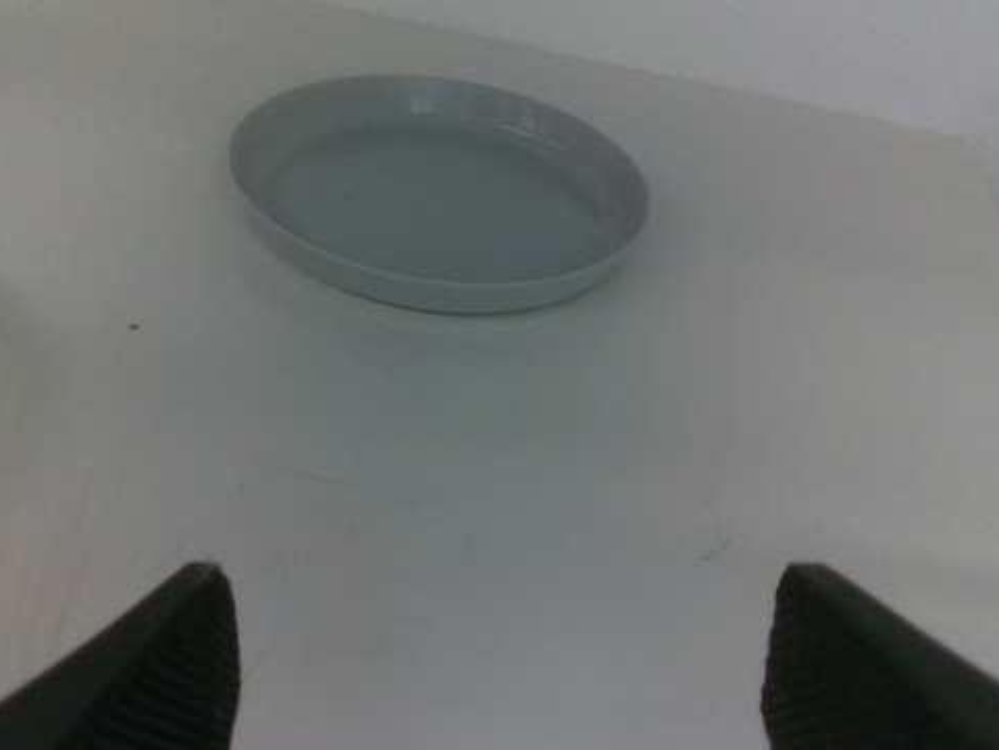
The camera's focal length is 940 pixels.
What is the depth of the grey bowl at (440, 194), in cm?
40.8
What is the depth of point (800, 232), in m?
0.456
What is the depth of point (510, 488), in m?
0.298
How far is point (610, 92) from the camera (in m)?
0.563
